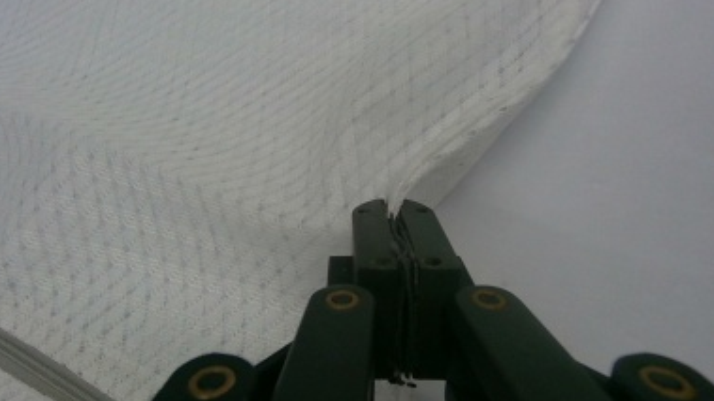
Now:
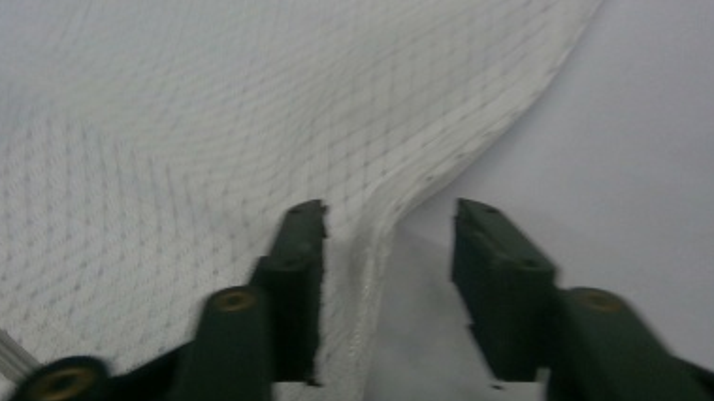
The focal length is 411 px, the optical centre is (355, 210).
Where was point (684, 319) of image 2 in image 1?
[481, 228]
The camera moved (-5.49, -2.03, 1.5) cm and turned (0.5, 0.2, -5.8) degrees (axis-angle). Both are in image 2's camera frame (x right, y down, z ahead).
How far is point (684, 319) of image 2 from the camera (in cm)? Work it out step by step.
Match in image 1: (481, 228)
Lens distortion: small
Without the rotation = (481, 228) rotated by (-0.5, -0.2, 5.8) degrees = (477, 244)
Disparity in x = 477 - 684 = -207 px
Pixels from centre = 477 - 355 = 122 px
Depth = (focal length × move right - pixels from centre × move ahead) / disparity = (411 × (-5.49) - 122 × 1.5) / (-207) = (-2256.39 - 183) / (-207) = -2439.39 / (-207) = 11.8 cm
